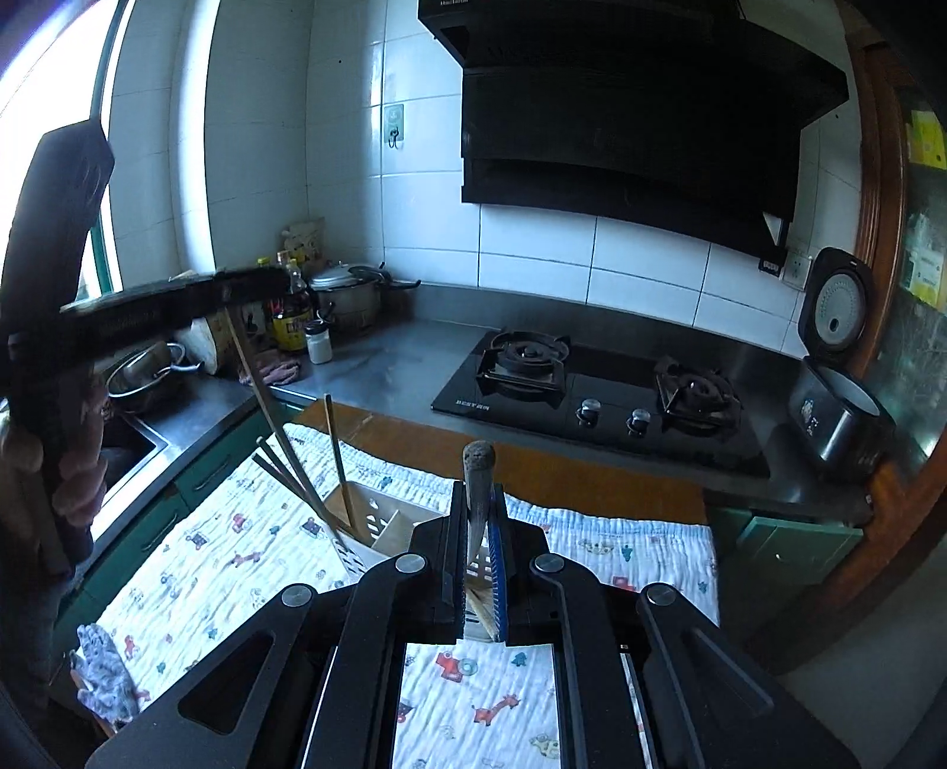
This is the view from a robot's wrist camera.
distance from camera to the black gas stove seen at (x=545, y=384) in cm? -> Approx. 80.6cm
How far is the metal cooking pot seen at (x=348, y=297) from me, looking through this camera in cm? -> Approx. 99.0cm
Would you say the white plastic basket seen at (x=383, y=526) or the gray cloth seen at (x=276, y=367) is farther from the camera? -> The gray cloth
